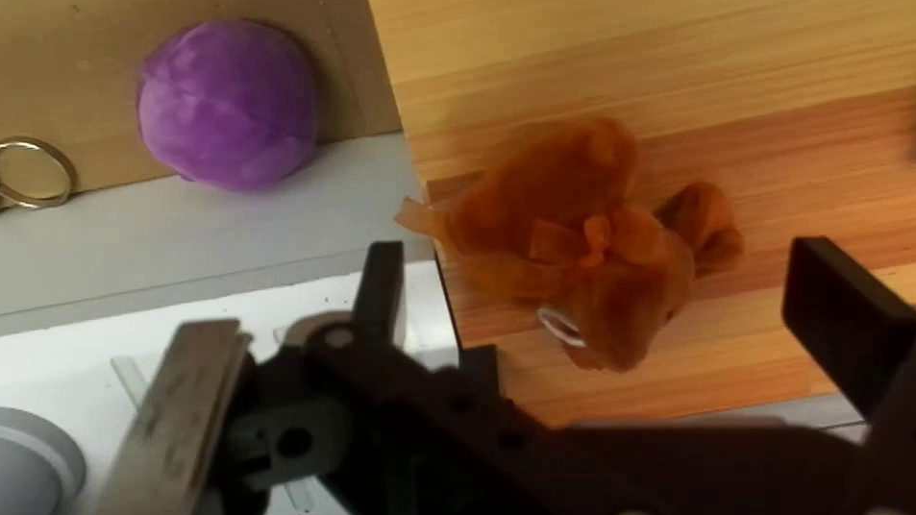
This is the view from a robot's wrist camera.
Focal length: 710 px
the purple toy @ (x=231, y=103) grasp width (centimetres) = 6
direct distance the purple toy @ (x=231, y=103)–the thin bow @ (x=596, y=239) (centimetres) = 14
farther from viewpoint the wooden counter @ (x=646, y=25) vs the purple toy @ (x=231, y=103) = purple toy
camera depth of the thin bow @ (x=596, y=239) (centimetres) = 18
